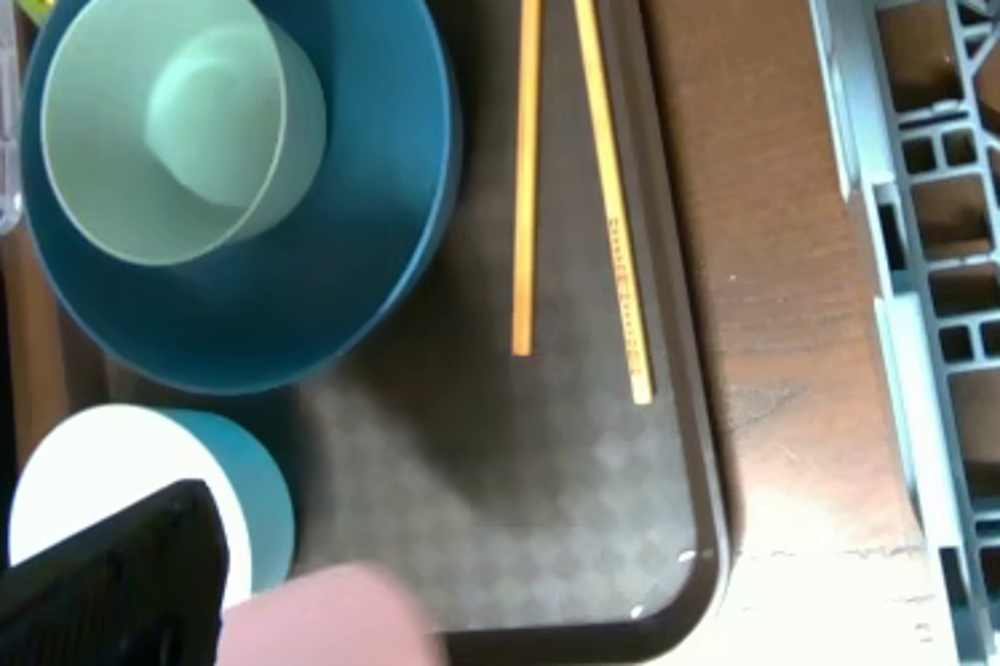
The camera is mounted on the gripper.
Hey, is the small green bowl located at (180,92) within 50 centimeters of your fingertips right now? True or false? true
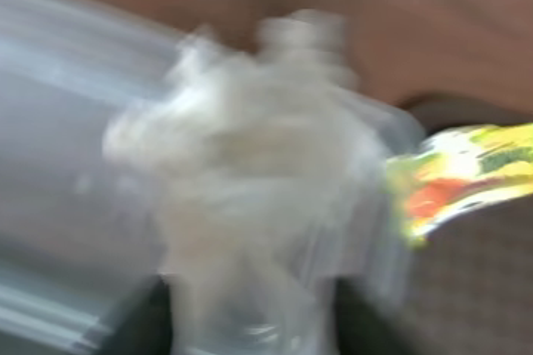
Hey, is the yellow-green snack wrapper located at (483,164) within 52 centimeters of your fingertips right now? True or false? true
